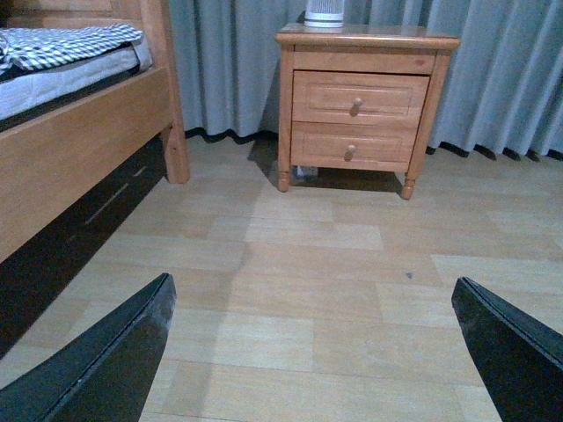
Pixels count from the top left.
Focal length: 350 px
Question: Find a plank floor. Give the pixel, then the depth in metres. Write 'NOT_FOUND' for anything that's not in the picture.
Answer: column 308, row 221, 1.04 meters

